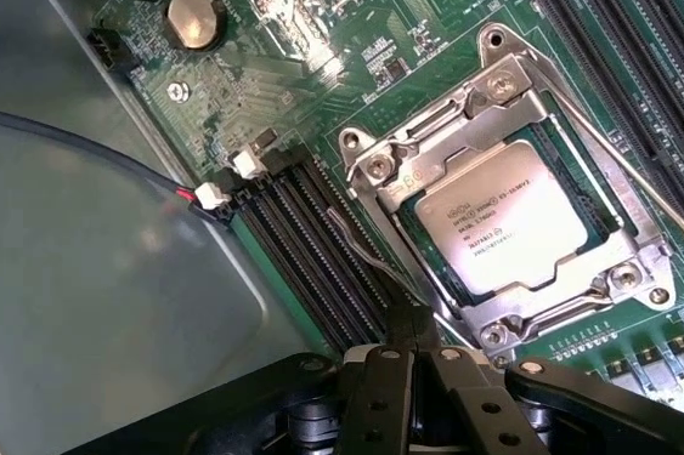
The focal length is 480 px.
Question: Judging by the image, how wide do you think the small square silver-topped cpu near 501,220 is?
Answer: 0.042 metres

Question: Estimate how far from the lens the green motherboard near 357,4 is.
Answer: 0.153 metres

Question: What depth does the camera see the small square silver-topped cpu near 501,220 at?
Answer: 0.150 metres

